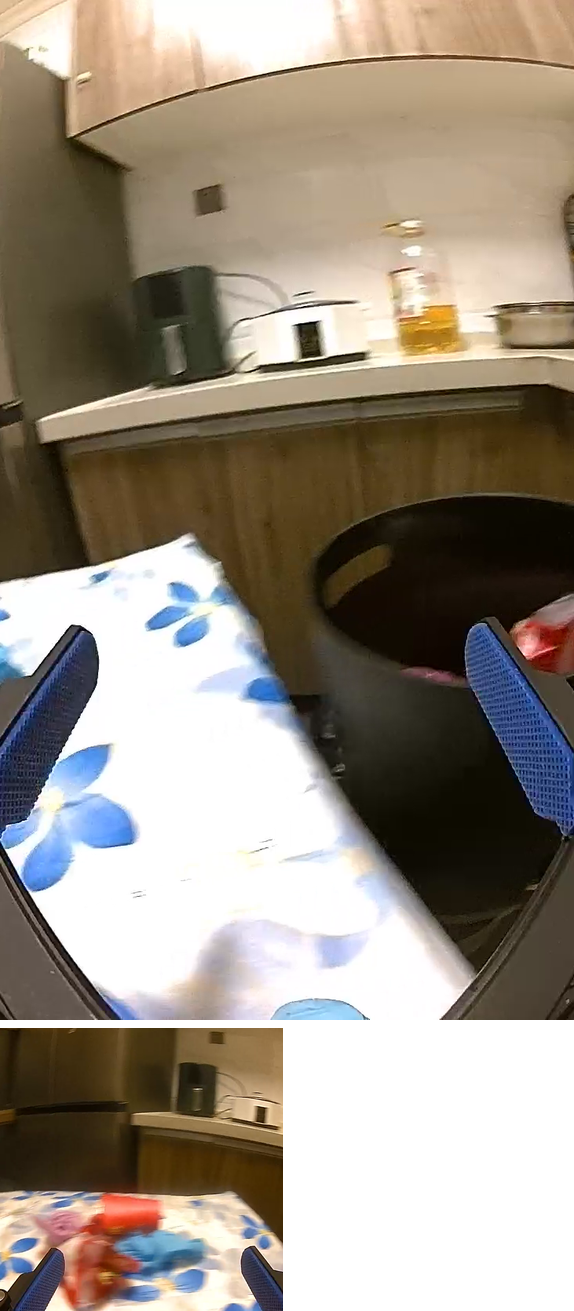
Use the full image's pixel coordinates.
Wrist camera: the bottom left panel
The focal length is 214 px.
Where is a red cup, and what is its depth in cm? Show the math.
Pixel: (132, 1210)
Endpoints: (98, 1213), (160, 1220)
Size in pixels = sqrt((160 - 98)^2 + (1220 - 1213)^2) = 62 px
True size ≈ 8.3 cm
Distance from the camera = focal length * true size / size in pixels = 214 * 8.3 / 62 = 28.6 cm
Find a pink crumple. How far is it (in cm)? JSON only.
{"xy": [61, 1227], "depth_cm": 27.5}
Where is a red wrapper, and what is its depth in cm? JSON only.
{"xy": [99, 1270], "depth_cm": 20.2}
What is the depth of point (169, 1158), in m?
0.888
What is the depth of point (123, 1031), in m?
0.629
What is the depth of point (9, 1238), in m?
0.267
